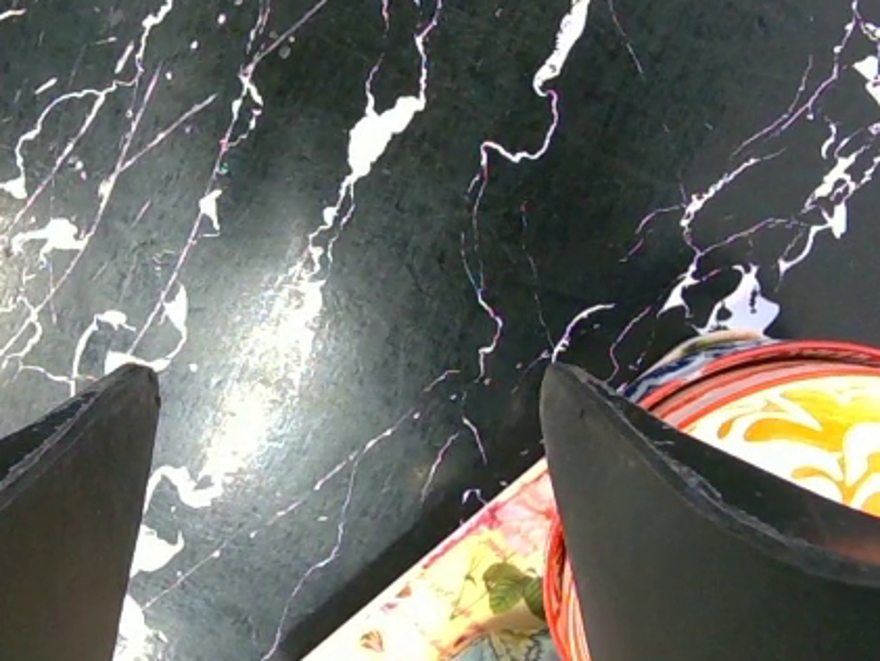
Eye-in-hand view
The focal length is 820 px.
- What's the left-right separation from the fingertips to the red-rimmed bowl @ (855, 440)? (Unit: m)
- 0.132 m right
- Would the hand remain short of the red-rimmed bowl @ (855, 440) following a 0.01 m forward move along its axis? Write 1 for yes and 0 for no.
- 1
